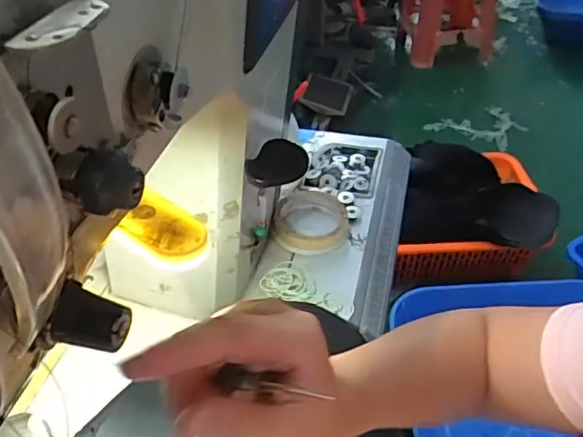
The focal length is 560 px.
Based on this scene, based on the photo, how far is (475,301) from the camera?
1.401 m

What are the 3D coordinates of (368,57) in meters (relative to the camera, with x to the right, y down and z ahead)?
(0.366, -0.767, 2.671)

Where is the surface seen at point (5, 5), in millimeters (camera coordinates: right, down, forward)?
(-81, -60, 159)

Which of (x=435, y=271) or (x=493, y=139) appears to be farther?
(x=493, y=139)

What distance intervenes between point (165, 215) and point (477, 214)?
1289 mm

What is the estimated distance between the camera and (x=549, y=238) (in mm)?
1435

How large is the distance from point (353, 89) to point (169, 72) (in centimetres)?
217.0

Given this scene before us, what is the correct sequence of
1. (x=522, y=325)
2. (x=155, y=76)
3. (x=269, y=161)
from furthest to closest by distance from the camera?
(x=269, y=161) > (x=522, y=325) > (x=155, y=76)

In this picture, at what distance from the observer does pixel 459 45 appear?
2555 mm

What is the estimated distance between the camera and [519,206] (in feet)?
4.825

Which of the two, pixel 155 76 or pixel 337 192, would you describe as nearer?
pixel 155 76

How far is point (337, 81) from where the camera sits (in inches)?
94.40

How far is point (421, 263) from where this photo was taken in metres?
1.531

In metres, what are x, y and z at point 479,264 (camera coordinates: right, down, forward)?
(0.526, 0.129, 1.570)

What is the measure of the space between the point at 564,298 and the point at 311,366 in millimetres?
1362

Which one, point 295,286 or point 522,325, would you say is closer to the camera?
point 522,325

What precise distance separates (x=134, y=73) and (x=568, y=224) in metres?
1.989

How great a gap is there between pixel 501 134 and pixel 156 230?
203.2cm

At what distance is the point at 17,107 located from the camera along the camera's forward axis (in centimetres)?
12.1

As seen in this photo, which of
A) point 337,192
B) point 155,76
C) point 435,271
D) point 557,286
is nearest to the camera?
point 155,76

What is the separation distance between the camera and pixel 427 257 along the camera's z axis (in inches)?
59.62

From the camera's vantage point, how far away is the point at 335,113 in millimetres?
2252

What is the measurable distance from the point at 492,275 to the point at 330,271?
1.140 meters
